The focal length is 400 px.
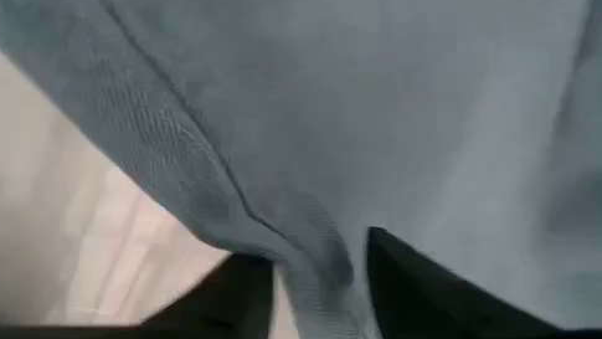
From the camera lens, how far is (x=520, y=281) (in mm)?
207

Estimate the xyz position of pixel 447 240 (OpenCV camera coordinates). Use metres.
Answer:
(0.066, 0.032, 0.183)

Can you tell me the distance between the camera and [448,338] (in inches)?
3.01

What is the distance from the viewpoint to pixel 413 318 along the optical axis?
0.308 feet

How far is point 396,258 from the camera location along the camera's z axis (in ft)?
0.325

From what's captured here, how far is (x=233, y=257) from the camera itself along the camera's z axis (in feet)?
0.325

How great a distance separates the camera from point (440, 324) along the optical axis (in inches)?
3.13

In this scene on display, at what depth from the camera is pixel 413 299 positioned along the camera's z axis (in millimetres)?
93

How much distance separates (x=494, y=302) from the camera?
6.7cm

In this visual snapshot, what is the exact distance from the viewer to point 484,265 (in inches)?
7.73
